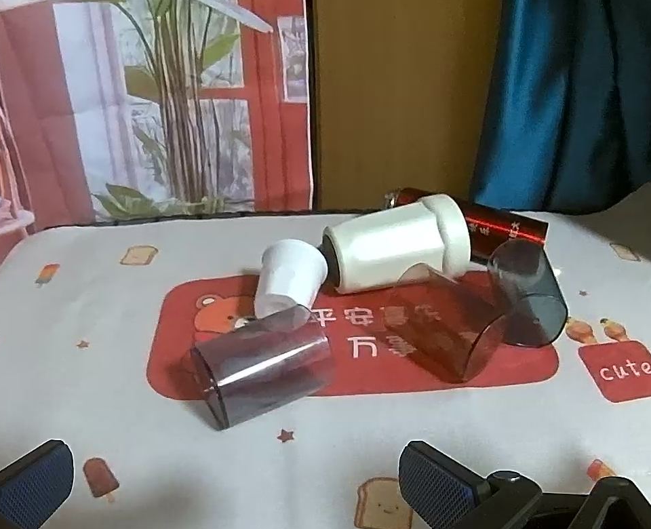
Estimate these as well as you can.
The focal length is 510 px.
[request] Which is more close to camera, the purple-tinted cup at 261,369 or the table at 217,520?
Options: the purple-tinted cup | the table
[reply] the table
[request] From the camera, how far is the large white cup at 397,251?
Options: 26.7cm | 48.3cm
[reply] 48.3cm
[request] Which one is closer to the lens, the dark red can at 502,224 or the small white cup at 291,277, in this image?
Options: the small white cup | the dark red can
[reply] the small white cup
